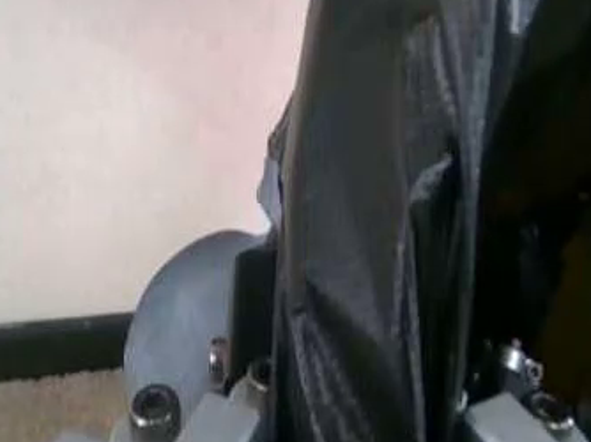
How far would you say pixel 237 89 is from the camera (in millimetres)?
439

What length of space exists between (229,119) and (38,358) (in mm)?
239

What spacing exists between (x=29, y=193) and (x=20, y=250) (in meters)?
0.045

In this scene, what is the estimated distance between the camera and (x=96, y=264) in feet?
1.562

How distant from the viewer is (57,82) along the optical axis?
37.9cm

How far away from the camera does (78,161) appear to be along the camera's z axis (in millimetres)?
418

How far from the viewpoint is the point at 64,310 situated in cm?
48.9

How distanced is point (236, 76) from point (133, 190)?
10.7 cm

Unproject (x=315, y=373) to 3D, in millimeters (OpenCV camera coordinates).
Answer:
(3, 17, 84)

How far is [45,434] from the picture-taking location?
48.5cm

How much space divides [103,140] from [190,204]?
0.090 m

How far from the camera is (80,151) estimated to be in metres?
0.413

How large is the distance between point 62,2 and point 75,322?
0.231 m

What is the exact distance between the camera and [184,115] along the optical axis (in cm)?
43.3

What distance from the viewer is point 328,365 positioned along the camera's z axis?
8.3 cm

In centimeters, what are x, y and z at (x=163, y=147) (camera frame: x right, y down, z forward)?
(-10.3, -4.3, 44.2)

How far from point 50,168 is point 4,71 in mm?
68

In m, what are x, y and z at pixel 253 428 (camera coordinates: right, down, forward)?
(-0.006, 0.023, 0.084)
